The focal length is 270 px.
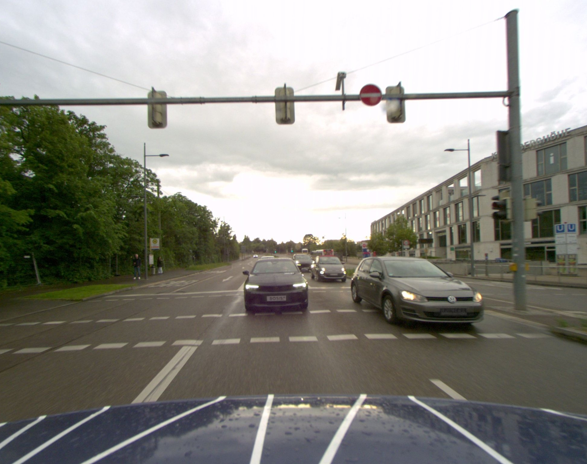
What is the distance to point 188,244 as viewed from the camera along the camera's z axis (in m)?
39.9

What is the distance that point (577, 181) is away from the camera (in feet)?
118

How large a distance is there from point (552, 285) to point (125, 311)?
2053 cm

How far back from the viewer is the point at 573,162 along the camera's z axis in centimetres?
3593

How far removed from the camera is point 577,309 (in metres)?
8.80

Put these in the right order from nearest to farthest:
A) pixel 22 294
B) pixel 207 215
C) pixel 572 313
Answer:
pixel 572 313 → pixel 22 294 → pixel 207 215

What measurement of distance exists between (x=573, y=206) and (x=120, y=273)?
50196 mm

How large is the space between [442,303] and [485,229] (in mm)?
45453

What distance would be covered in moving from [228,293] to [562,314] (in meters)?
11.2

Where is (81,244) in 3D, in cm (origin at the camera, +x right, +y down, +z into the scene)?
(-1505, 87, 1815)

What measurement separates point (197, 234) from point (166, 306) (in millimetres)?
39086

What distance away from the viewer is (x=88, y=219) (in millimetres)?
15981

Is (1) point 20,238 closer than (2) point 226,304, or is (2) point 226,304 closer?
(2) point 226,304

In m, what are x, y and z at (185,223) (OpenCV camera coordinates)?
(-18.88, -1.35, 46.01)

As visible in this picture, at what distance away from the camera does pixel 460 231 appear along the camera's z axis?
50918 mm

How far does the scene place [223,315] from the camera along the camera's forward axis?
7.41 meters

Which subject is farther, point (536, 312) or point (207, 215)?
point (207, 215)

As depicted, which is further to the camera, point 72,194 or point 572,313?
point 72,194

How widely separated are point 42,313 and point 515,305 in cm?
1434

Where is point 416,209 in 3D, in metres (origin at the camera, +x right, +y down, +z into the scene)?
(29.68, -5.14, 70.87)

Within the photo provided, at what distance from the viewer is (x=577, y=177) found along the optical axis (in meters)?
35.8

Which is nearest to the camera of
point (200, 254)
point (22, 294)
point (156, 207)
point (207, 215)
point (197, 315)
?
point (197, 315)

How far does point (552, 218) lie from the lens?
37.5 metres
